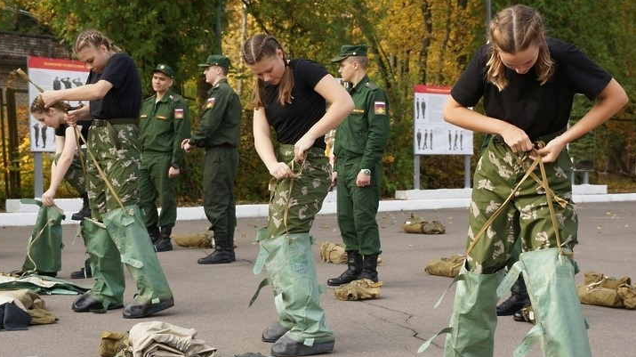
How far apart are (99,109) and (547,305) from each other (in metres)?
3.90

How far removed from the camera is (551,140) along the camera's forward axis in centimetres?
425

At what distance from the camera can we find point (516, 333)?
6.00 metres

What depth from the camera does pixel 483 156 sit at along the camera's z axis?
4435mm

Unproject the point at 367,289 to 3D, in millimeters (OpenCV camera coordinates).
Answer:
(385, 861, 7349)

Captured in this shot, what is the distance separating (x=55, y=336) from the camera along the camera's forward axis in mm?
5915

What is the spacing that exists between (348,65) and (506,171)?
13.3 ft

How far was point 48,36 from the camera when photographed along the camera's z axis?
3357 centimetres

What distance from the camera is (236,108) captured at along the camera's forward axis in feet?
33.4

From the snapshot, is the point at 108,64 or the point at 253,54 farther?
the point at 108,64

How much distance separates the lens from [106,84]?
6.46m

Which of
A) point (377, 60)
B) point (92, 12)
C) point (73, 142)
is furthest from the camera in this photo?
point (377, 60)

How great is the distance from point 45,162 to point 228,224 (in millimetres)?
9029

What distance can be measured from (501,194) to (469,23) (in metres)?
24.3

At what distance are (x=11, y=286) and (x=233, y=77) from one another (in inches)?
560

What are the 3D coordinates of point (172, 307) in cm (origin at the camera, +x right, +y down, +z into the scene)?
(-108, 96, 703)

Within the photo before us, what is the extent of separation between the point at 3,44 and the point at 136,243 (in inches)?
1103

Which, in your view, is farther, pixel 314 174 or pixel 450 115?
pixel 314 174

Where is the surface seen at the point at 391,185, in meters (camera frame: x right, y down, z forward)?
(1.72, 0.17, 22.16)

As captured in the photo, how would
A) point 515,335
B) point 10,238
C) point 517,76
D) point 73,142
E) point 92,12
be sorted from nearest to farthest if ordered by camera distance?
1. point 517,76
2. point 515,335
3. point 73,142
4. point 10,238
5. point 92,12

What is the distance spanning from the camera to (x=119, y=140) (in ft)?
21.9

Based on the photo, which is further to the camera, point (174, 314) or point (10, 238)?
point (10, 238)

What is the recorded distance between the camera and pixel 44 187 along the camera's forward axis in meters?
17.6
